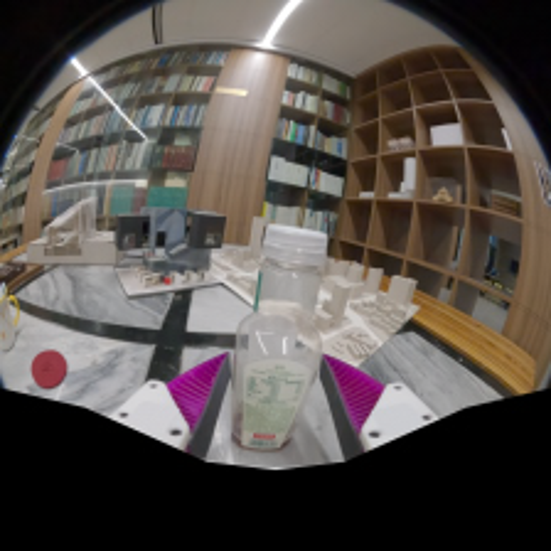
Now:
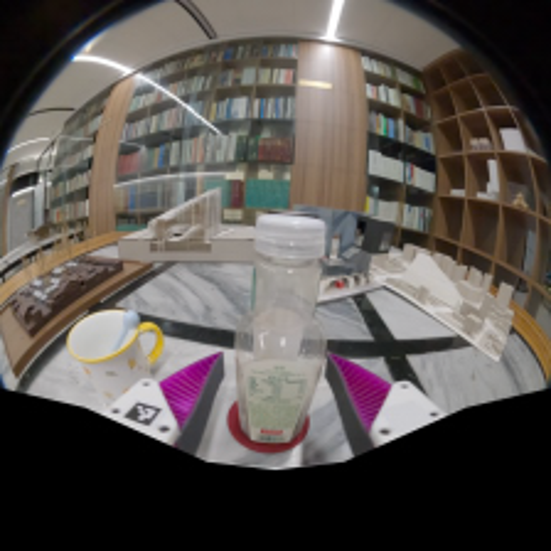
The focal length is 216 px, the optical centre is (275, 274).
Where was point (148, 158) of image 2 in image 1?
[71, 165]
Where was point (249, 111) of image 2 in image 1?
[162, 119]
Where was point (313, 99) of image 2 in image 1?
[225, 106]
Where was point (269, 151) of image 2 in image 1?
[172, 158]
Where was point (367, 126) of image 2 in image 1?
[274, 132]
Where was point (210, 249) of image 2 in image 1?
[81, 253]
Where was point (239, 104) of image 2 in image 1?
[155, 111]
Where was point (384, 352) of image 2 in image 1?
[159, 342]
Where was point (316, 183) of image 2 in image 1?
[213, 189]
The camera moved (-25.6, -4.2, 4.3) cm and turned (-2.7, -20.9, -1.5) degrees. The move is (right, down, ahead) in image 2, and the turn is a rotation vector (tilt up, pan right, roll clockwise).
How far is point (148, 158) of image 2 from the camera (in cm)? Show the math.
Same point in image 1: (71, 165)
Lens distortion: too large to triangulate
Estimated depth ≈ 190.9 cm
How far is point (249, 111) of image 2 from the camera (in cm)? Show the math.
Same point in image 1: (162, 119)
Lens distortion: too large to triangulate
Estimated depth ≈ 173.4 cm
